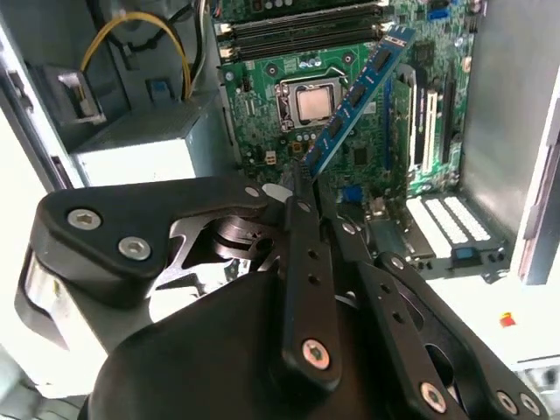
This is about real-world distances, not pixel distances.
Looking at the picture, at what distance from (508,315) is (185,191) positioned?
537mm

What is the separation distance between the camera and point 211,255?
0.360 feet

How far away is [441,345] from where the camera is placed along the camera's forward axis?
0.096 m

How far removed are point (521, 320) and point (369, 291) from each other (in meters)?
0.527

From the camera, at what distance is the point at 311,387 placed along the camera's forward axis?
0.200ft

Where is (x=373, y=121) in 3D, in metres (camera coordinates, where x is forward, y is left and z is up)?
(0.367, -0.100, 0.091)

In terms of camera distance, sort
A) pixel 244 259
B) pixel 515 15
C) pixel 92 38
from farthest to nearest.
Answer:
pixel 92 38 > pixel 515 15 > pixel 244 259

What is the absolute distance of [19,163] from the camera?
0.228 m

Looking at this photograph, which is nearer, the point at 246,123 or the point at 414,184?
the point at 246,123

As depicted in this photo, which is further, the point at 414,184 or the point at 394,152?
the point at 414,184

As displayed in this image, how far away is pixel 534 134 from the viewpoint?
10.39 inches

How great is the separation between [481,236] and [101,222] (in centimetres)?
34.3

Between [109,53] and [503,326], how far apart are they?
1.986ft

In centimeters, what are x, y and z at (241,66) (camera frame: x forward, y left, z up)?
(34.1, 3.7, 13.9)

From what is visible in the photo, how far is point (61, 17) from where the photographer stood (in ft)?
0.867

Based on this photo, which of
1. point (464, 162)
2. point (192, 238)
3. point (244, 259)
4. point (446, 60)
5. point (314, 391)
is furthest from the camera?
point (464, 162)

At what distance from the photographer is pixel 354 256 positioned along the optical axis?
0.113 meters

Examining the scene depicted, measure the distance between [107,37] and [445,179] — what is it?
1.281ft

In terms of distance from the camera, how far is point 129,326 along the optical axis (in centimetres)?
7.2

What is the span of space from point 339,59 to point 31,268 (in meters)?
0.324

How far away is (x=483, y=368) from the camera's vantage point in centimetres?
8.4

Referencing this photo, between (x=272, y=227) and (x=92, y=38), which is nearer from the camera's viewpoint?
(x=272, y=227)

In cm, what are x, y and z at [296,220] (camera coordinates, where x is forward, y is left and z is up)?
(11.2, -0.6, -0.4)
